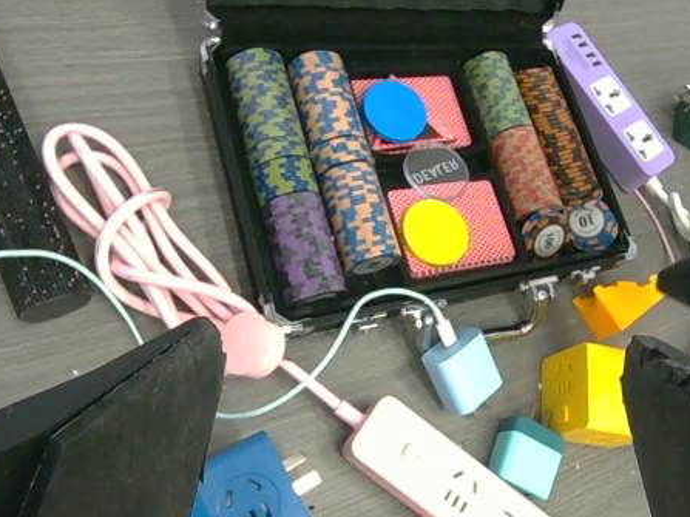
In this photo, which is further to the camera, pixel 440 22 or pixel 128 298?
pixel 440 22

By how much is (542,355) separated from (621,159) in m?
0.197

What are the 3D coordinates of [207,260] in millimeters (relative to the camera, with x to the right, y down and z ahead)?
(-82, 1, 422)

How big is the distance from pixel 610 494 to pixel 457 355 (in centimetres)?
16.7

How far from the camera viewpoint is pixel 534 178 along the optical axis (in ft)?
1.600

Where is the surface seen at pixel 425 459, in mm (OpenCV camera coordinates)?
(50, 123, 405)

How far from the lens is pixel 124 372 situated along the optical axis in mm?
113

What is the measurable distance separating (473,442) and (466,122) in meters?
0.247

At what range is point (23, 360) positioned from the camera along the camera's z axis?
0.392 meters

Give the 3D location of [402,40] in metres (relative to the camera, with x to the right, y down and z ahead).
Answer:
(0.045, -0.168, 0.514)

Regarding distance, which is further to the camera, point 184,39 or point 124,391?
point 184,39

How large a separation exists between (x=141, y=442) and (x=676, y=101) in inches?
26.49

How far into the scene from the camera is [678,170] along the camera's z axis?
605 mm

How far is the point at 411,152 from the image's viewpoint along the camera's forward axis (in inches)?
19.39

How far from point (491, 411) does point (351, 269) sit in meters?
0.143

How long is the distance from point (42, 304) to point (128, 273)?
45 millimetres

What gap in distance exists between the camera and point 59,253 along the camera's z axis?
15.23 inches

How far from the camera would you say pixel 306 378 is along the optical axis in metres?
0.407

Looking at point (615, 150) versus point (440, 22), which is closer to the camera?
point (440, 22)

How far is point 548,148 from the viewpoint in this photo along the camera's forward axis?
51.7 cm

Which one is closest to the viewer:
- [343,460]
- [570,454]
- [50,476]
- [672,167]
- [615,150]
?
[50,476]

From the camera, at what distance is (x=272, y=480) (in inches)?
13.70

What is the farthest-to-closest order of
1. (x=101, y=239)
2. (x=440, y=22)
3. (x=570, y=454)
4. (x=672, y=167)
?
(x=672, y=167)
(x=440, y=22)
(x=570, y=454)
(x=101, y=239)
